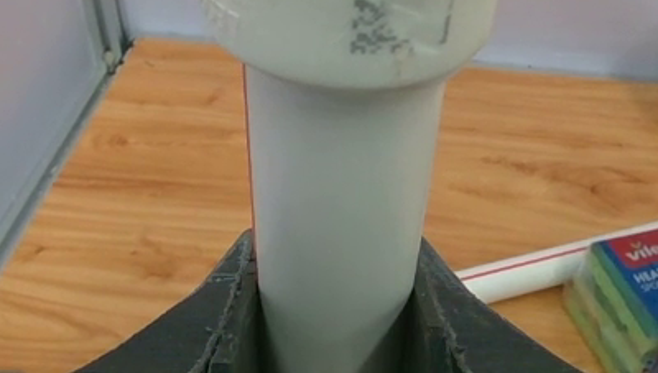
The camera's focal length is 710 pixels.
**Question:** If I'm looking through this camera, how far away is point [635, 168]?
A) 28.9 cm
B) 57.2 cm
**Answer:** B)

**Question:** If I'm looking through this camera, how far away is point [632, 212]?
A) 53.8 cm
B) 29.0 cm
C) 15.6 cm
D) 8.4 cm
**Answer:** A)

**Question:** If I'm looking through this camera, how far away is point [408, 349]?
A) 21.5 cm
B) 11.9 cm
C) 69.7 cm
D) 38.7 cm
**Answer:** B)

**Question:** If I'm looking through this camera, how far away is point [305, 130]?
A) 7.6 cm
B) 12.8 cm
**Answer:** A)

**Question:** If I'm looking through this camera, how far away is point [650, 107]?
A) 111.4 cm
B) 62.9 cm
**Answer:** B)

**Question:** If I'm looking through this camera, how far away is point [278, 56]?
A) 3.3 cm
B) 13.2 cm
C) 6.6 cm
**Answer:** C)

